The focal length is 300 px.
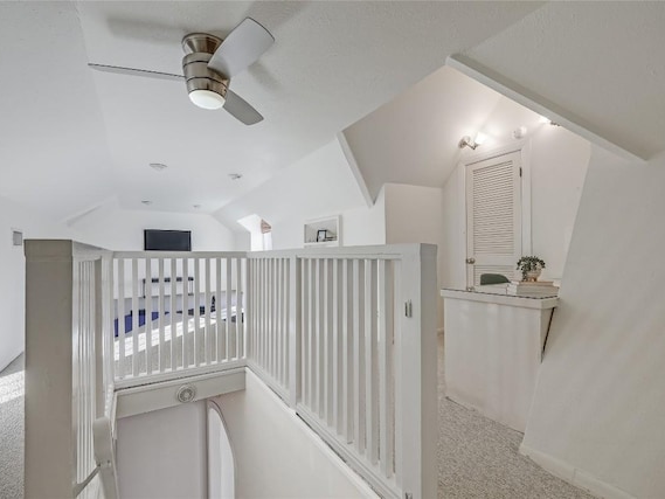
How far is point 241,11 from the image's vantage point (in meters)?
1.53

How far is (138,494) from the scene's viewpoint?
2.87 metres

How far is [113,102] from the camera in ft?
7.72

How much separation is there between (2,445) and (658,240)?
3891 mm

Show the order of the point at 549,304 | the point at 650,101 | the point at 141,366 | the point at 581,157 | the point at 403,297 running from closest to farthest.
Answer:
the point at 403,297 < the point at 650,101 < the point at 549,304 < the point at 141,366 < the point at 581,157

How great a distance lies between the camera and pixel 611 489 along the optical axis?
1.54 meters

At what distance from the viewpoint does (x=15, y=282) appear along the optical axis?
3143 mm

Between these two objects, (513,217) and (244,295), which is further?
(513,217)

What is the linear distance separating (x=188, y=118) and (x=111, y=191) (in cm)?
311

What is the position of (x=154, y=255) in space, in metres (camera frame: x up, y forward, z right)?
(-0.04, 2.14, -1.29)

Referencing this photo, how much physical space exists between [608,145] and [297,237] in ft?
13.0

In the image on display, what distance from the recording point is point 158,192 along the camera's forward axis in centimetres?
502

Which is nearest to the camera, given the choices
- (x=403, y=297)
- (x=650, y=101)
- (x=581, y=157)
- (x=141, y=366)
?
(x=403, y=297)

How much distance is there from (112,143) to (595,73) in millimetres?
3893

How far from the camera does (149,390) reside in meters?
2.17

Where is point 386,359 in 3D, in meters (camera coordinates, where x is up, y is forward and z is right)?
(-0.42, 1.17, 0.20)

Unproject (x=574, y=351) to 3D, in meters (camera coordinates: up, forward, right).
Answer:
(-0.58, 1.79, 1.37)

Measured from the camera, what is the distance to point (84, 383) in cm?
96

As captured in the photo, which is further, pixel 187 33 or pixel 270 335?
pixel 270 335

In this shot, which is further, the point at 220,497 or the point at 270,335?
the point at 220,497

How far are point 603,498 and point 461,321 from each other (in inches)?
44.7

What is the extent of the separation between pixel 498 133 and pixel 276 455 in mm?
4018

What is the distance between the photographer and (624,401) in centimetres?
159
